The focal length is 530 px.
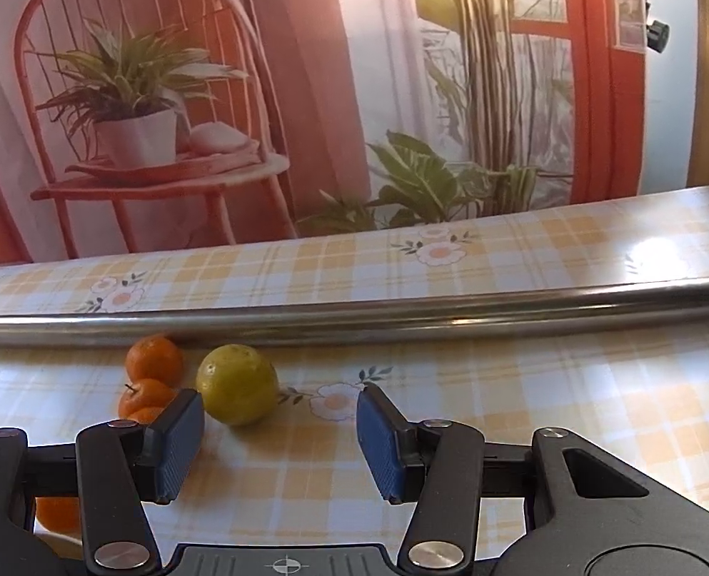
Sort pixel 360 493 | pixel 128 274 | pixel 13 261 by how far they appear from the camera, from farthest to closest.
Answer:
pixel 13 261 > pixel 128 274 > pixel 360 493

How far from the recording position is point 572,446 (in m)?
0.09

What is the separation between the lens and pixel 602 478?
78mm

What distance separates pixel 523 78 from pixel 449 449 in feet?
2.04

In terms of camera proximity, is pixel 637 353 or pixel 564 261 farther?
pixel 564 261

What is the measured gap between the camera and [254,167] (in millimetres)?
746

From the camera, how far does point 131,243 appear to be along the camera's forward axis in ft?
2.81

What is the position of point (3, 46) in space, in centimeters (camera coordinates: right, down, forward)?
(-53.7, -38.4, 64.8)

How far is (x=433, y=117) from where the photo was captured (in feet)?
2.19

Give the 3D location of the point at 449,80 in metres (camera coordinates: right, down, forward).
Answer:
(0.124, -0.257, 0.632)

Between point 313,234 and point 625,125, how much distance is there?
476 mm

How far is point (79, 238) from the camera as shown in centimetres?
86.4

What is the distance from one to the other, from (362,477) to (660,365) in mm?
190

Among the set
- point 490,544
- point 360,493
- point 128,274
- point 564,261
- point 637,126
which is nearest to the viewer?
point 490,544

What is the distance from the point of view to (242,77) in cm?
66.6

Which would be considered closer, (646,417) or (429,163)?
(646,417)

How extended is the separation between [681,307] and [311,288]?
26.9cm

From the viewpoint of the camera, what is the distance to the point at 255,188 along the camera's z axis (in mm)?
765

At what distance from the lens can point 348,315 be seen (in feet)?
1.09

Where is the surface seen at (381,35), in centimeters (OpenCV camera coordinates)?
(4.1, -31.0, 61.2)

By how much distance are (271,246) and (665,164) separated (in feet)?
1.81

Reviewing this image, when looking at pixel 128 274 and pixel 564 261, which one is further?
pixel 128 274

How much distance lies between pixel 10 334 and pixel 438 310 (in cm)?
33.6
